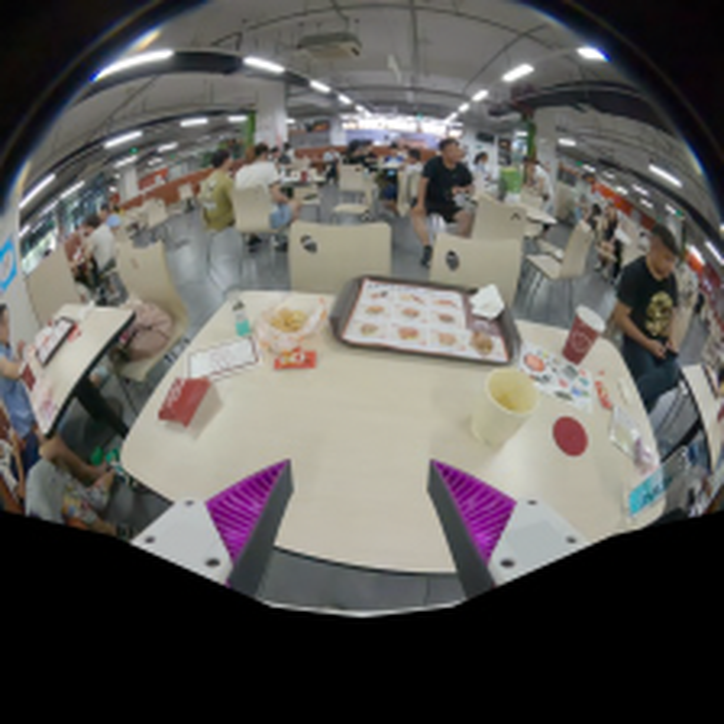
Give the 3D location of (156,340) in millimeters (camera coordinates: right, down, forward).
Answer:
(-896, -85, 977)

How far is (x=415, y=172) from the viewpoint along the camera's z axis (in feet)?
8.652

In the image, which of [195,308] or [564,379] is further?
[195,308]

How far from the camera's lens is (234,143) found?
4.589 meters

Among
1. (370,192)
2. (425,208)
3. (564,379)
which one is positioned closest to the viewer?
(564,379)

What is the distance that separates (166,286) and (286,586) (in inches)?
53.13

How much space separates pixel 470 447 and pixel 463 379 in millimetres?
148

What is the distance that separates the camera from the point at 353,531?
324 millimetres

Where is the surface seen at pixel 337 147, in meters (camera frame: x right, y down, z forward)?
(-0.619, -5.082, 5.263)

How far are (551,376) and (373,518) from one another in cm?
47.9

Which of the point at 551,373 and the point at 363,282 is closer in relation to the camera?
the point at 551,373

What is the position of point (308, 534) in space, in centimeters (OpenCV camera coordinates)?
(-7.3, 23.1, 31.8)

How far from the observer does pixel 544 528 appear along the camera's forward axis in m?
0.068

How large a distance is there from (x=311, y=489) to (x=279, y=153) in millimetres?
5579

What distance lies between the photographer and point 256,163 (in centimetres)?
169.7

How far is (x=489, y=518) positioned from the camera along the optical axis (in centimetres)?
8.6

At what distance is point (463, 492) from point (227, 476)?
1.258ft

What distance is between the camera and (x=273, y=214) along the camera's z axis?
2025mm

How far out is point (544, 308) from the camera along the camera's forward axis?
2.100m

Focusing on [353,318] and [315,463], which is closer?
[315,463]

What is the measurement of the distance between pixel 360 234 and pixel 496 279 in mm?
478

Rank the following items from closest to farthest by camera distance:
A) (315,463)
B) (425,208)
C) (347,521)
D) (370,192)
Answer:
(347,521), (315,463), (425,208), (370,192)

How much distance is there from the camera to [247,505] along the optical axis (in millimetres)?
97
